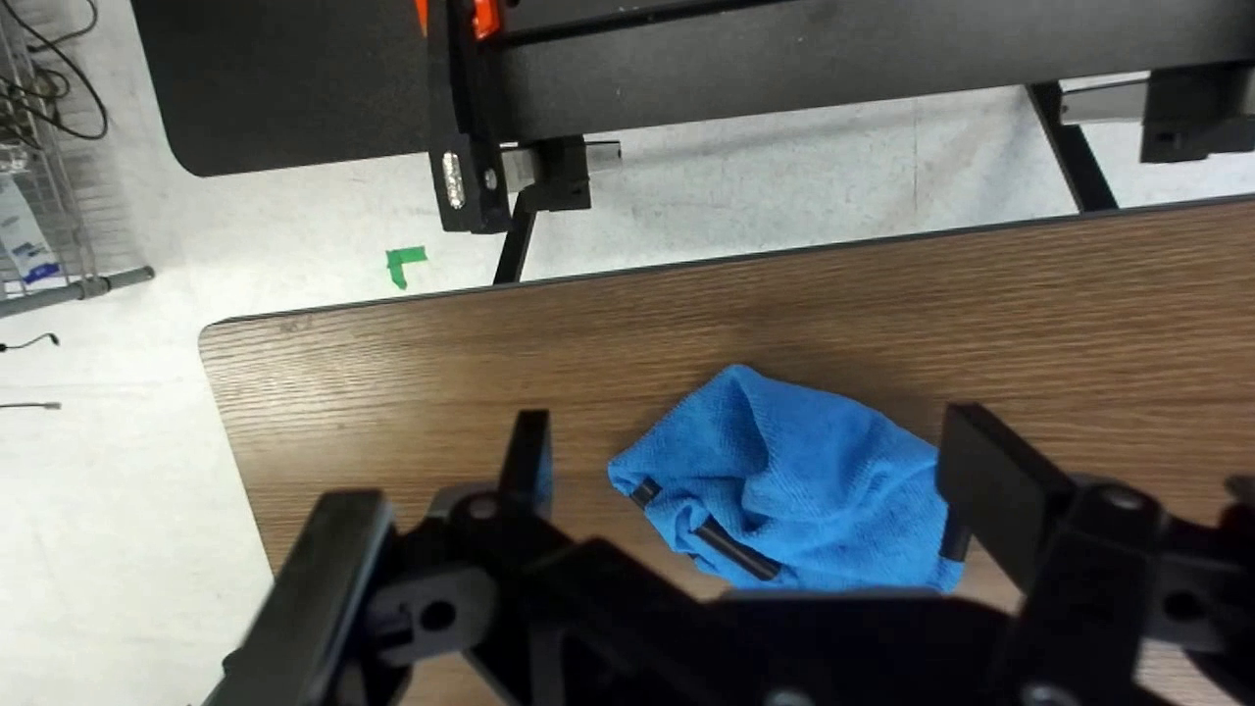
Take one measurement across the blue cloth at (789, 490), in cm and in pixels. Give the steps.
Actual size: about 15.2 cm
Edges: (636, 443), (940, 538)
Size in the image = sqrt((940 - 636)^2 + (538 - 443)^2) = 318 px
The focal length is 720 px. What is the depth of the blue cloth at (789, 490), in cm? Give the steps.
Distance from the camera = focal length * actual size / size in the image = 720 * 15.2 / 318 = 34.4 cm
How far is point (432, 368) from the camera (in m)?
0.411
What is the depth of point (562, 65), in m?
0.280
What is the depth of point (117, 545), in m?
1.573
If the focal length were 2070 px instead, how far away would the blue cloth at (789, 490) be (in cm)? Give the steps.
Distance from the camera = focal length * actual size / size in the image = 2070 * 15.2 / 318 = 98.9 cm
